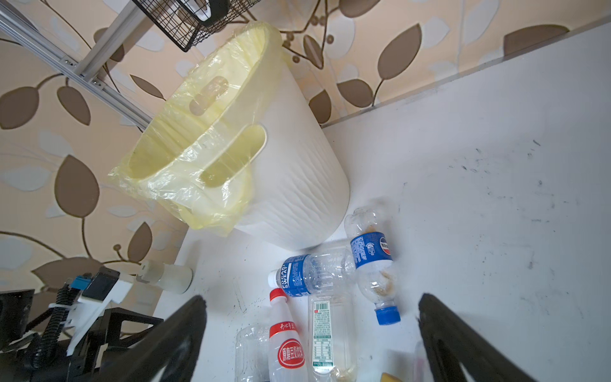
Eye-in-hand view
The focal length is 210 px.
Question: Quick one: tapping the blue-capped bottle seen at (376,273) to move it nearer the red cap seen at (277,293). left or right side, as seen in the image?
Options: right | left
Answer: right

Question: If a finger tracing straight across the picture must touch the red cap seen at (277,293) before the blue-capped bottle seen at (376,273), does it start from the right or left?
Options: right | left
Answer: left

